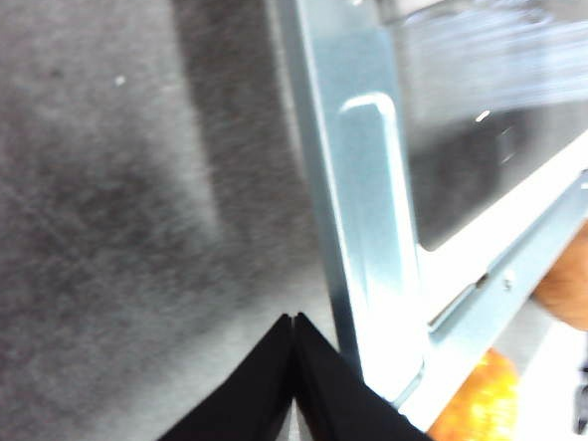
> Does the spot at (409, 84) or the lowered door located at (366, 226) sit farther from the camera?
The spot at (409, 84)
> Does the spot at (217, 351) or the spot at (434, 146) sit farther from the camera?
The spot at (434, 146)
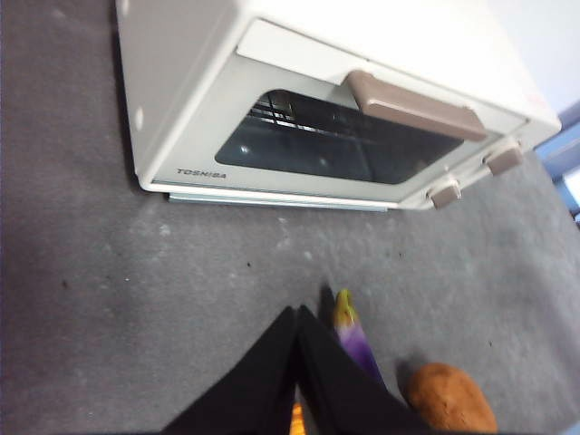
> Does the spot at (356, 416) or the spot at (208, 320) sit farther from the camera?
The spot at (208, 320)
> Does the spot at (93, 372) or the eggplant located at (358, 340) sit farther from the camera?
The eggplant located at (358, 340)
